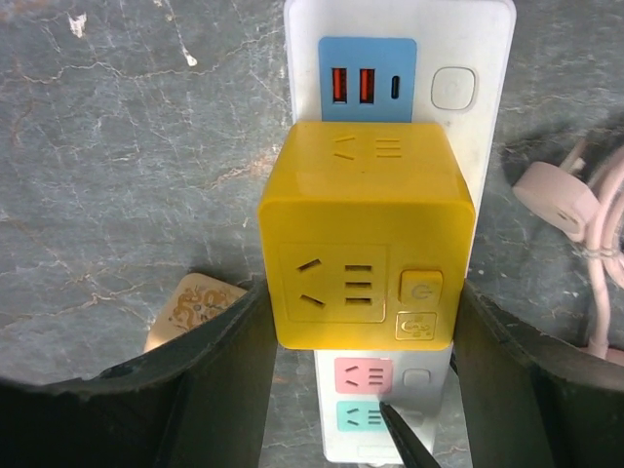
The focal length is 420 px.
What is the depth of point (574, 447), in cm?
6.1
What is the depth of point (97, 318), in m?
0.276
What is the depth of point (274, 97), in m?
0.194
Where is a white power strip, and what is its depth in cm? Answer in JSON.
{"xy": [446, 65], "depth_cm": 14.4}
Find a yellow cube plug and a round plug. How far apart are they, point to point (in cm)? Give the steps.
Yellow cube plug: at (366, 209), depth ~ 11.1 cm
Round plug: at (549, 189), depth ~ 17.9 cm
Difference in the image plane ~ 7.8 cm
Depth difference = 17.9 - 11.1 = 6.8 cm
Total distance = sqrt(difference in the image plane**2 + depth difference**2) = sqrt(7.8**2 + 6.8**2) = 10.3 cm
